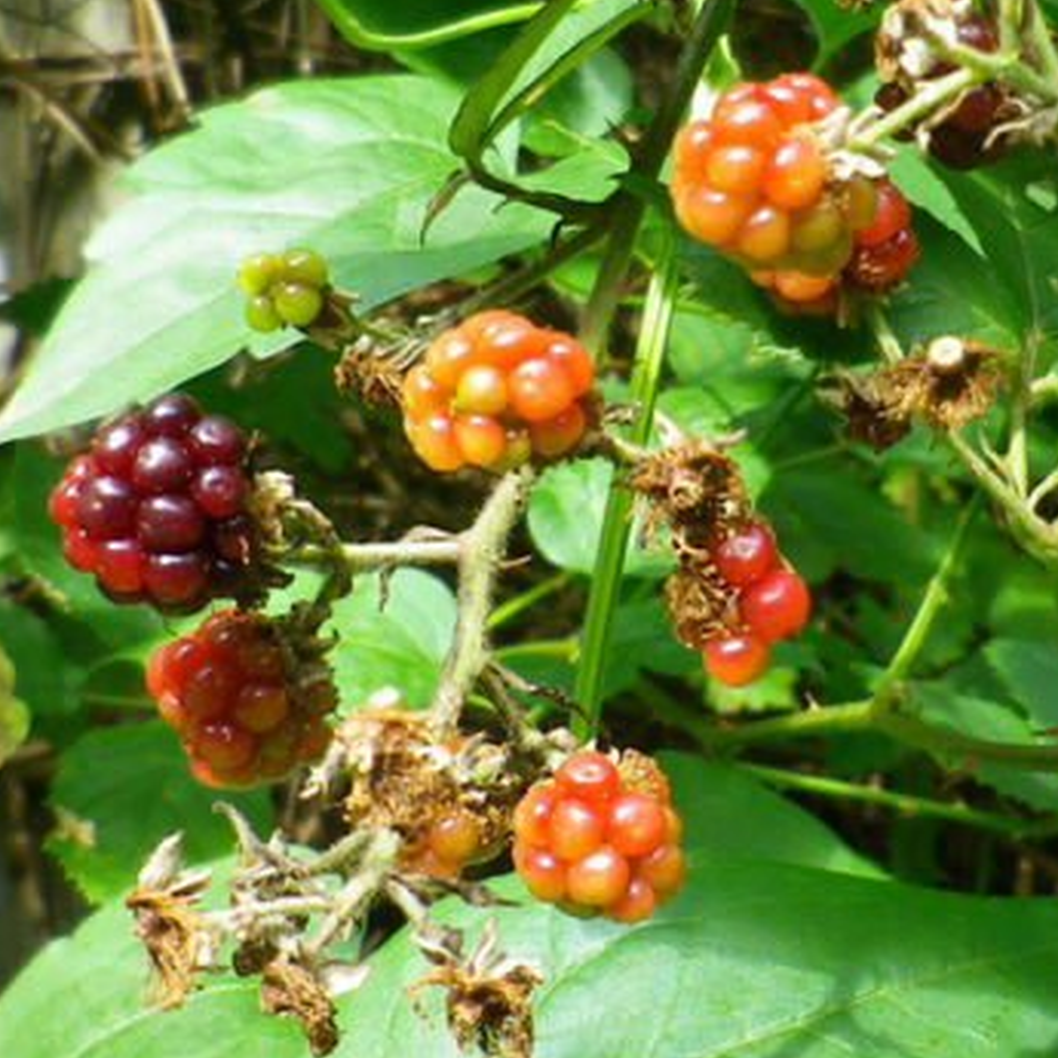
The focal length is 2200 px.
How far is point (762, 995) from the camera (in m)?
0.177
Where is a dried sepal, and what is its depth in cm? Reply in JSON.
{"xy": [918, 391], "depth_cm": 15.3}
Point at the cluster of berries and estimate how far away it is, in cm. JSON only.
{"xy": [786, 197], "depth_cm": 13.8}
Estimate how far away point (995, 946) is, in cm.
18.2
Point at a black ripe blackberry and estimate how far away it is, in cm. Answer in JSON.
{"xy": [161, 507], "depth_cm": 14.7}
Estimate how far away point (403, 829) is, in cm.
13.4
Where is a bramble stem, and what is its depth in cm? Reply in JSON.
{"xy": [476, 593], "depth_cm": 14.2}
